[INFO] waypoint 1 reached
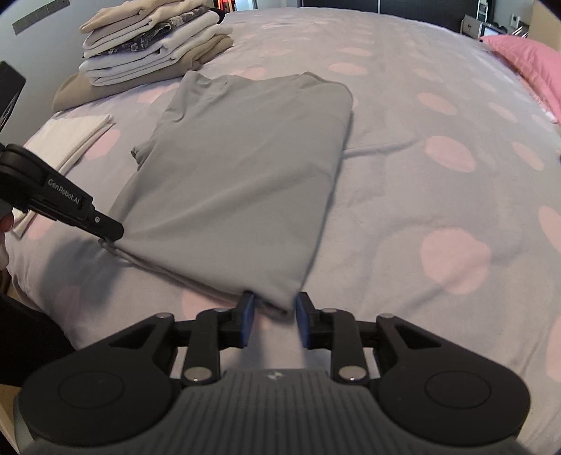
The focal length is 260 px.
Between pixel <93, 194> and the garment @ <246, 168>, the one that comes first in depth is the garment @ <246, 168>.
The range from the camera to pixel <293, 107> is 25.1 centimeters.
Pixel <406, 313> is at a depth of 15.8 centimeters.
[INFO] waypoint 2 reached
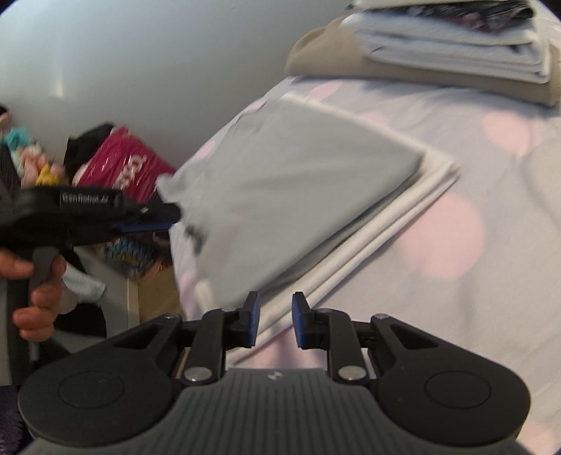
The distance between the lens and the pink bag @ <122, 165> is 89.7 centimeters.
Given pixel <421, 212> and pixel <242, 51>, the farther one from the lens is pixel <242, 51>.
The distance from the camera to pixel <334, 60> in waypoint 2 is 33.7 centimeters.
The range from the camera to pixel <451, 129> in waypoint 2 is 21.1 centimeters.
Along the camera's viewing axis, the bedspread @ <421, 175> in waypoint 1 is 22.7 centimeters out.
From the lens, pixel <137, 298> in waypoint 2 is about 129.9 centimeters away.
